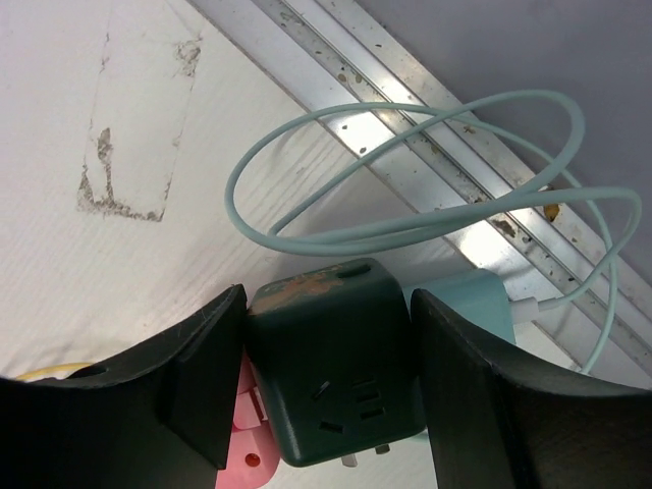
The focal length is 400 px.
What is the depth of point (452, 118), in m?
0.183
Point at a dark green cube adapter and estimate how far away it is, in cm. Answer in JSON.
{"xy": [331, 341], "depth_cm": 13.0}
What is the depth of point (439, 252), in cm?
18.4
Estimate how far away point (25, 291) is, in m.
0.202
